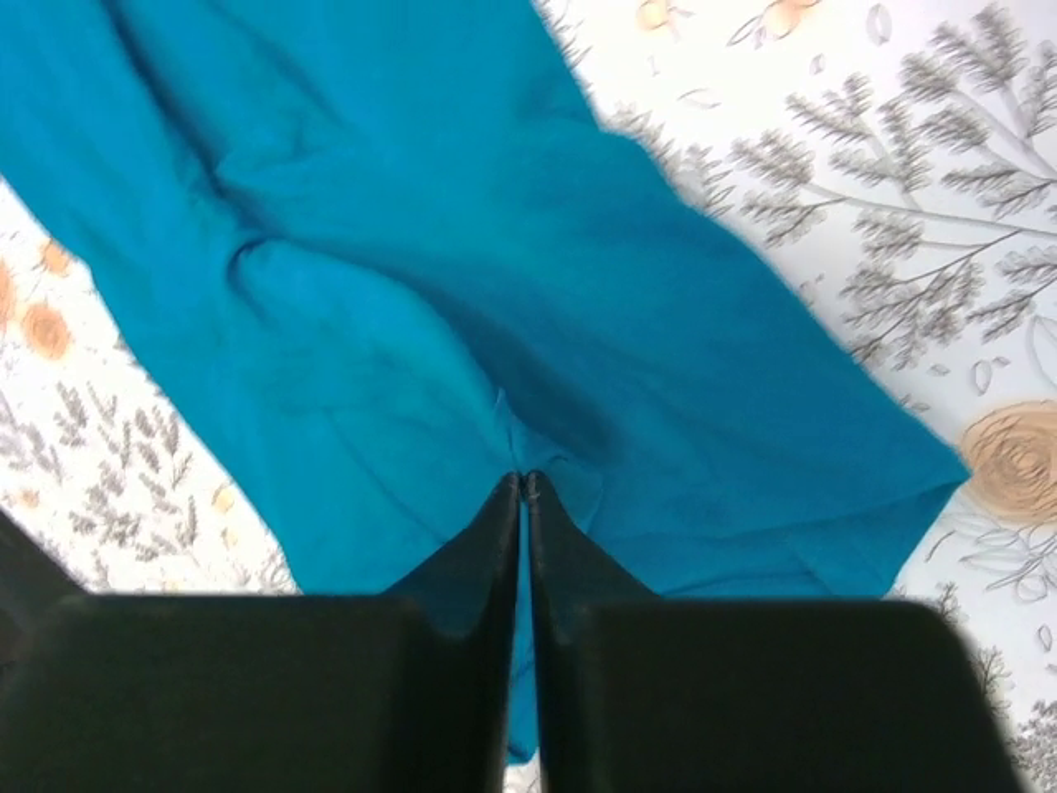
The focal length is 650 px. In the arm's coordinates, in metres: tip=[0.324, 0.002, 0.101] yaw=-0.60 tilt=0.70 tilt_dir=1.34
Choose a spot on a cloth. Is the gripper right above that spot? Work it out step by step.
Cloth: at (360, 227)
Where the gripper would land: (595, 407)
Offset right in the image ≈ -0.089 m
Offset up in the image ≈ 0.061 m
Image right, in the arm's axes = (cos(yaw), sin(yaw)) = (cos(-0.60), sin(-0.60)) = (0.825, -0.565)
Image up, in the arm's axes = (-sin(yaw), cos(yaw)) = (0.565, 0.825)
Move = offset right × image right + offset up × image up = -0.089 × (0.825, -0.565) + 0.061 × (0.565, 0.825) = (-0.039, 0.101) m
Target = tip + move = (0.324, 0.002) + (-0.039, 0.101) = (0.285, 0.103) m
Distance to move = √((-0.039)² + 0.101²) = 0.108 m
Lined up (within 0.02 m)? 0.108 ≥ 0.02, so no
